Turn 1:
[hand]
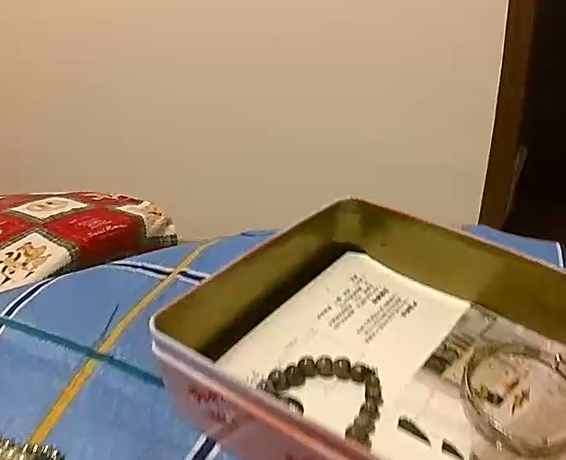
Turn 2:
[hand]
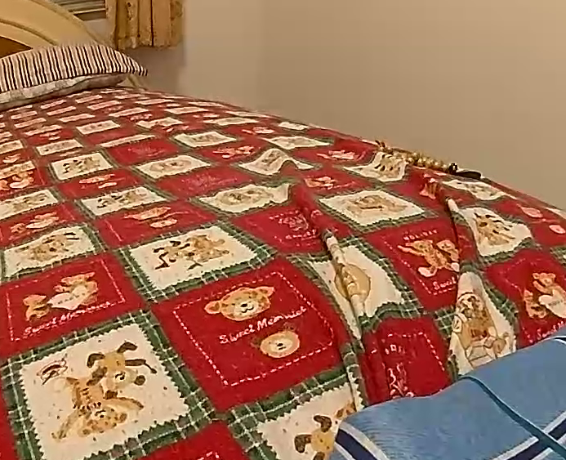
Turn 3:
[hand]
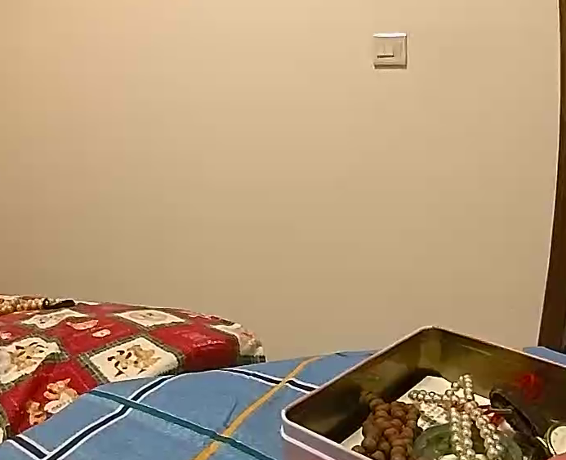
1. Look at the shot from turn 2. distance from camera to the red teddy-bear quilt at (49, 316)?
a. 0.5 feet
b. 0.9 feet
b
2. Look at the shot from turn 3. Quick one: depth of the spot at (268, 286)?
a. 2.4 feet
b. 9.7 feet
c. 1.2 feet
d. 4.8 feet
d
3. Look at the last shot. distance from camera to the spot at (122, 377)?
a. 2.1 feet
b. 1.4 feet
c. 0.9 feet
b
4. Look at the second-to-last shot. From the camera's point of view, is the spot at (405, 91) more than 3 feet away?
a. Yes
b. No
a
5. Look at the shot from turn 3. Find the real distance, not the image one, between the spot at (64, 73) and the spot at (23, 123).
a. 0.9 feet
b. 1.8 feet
a
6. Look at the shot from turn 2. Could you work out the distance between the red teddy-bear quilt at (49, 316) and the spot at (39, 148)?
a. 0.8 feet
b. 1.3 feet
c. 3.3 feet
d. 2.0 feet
d
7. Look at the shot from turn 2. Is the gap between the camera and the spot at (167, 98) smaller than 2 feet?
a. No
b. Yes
a
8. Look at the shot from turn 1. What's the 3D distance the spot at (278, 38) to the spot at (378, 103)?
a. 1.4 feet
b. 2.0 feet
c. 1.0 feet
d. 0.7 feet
c
